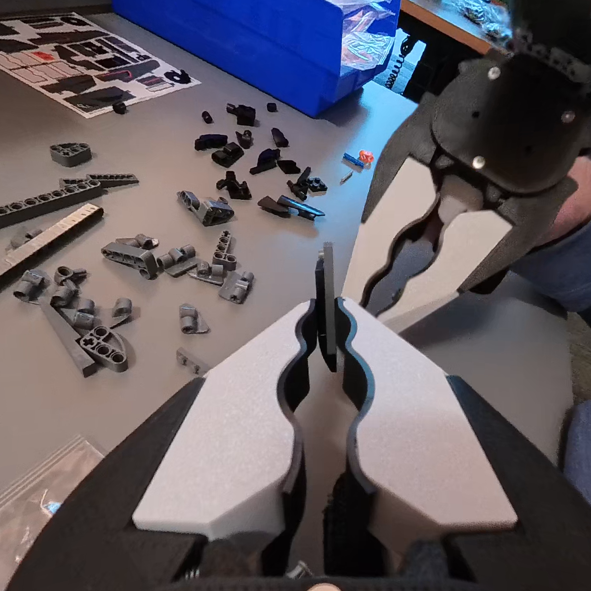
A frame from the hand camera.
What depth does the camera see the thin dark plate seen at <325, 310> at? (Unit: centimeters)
13.7cm
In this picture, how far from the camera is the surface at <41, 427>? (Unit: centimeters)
16.9cm
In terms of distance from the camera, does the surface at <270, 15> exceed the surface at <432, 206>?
yes
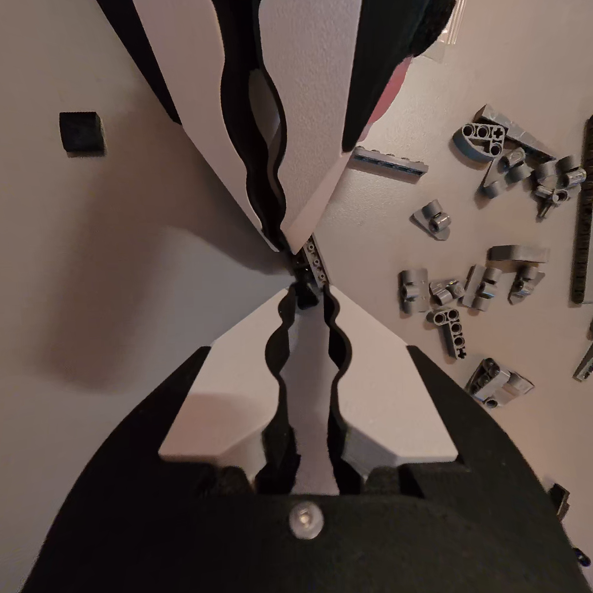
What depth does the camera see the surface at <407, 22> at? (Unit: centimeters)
6.7cm
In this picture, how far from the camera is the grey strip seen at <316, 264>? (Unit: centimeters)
15.6cm
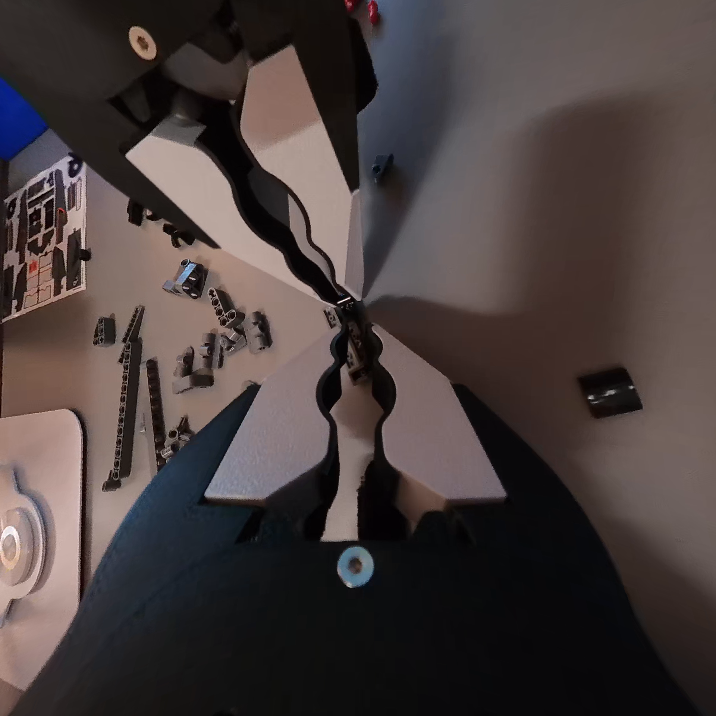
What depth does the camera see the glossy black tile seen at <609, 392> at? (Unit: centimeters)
12.0cm
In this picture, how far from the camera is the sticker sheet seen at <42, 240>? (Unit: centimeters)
31.0cm
